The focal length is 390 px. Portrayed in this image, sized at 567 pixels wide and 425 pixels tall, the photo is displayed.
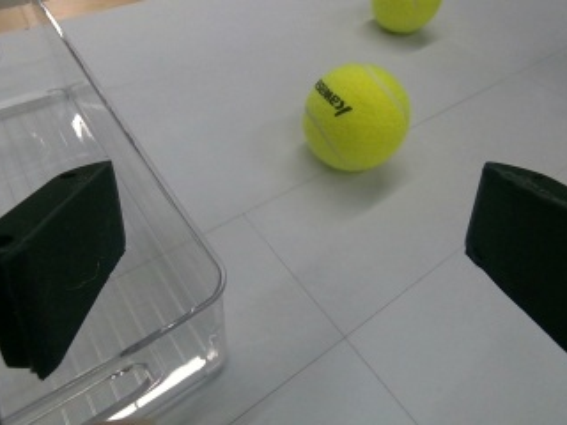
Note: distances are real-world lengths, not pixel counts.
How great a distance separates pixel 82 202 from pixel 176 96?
0.25 metres

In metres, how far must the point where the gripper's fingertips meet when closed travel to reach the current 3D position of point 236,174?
0.15

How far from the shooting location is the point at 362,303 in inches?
8.03

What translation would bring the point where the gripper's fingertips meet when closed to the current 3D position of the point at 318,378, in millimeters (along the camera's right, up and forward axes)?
(15, -81, 70)

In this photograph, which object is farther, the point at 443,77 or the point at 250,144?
the point at 443,77

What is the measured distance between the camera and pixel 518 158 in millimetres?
291

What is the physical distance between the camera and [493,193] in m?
0.09

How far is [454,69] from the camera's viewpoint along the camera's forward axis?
1.182ft

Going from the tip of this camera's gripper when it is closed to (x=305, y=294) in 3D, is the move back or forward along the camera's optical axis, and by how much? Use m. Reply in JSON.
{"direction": "forward", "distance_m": 0.096}

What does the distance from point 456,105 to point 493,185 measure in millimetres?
273

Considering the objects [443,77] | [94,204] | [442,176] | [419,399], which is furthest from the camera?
[443,77]

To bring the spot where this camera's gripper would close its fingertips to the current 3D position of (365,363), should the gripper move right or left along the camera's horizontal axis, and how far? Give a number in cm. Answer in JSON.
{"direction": "right", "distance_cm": 3.8}

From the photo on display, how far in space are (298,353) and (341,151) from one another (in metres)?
0.12

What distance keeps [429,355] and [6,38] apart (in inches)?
16.70

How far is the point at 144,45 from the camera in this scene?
1.141 ft

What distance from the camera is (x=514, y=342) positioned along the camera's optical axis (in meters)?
0.20

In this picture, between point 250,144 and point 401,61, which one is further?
point 401,61

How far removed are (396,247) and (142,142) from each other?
18.3cm

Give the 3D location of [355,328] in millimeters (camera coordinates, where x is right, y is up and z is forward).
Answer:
(36, -59, 195)

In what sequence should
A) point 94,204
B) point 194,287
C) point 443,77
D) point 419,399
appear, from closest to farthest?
point 94,204 → point 419,399 → point 194,287 → point 443,77

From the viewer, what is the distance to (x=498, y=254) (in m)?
0.09

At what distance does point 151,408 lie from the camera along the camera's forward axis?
16.2 centimetres

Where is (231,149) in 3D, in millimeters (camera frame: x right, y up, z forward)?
(-37, 44, 268)

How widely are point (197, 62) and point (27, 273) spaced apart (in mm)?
311

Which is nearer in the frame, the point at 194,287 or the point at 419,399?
the point at 419,399

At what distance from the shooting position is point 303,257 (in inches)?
8.58

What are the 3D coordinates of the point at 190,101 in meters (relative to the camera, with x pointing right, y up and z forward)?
(-0.073, 0.087, 0.299)
